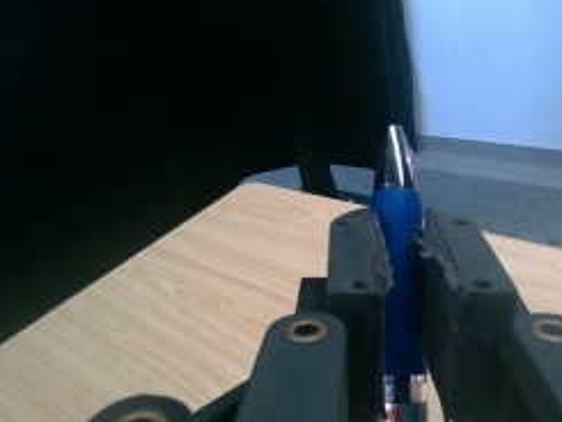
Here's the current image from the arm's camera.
### Distance from camera to point (487,5) minus distance to point (56,56): what is it?
Approximately 40.6 centimetres

### Check whether the distance from the camera to point (517,102) exceeds 300 centimetres.
No

### how far away is point (56,56) from point (214,297)
Approximately 85.3 centimetres

### is point (416,237) more distant from the lens than point (104,26)
No

### Which object lies further away from the lens, point (19,159) or point (214,297)?
Point (19,159)

### What distance is there between point (517,102) and point (416,237)?
Approximately 177.4 centimetres

### What is the distance between point (104,26) and point (487,5), measured point to point?
Approximately 113.6 centimetres

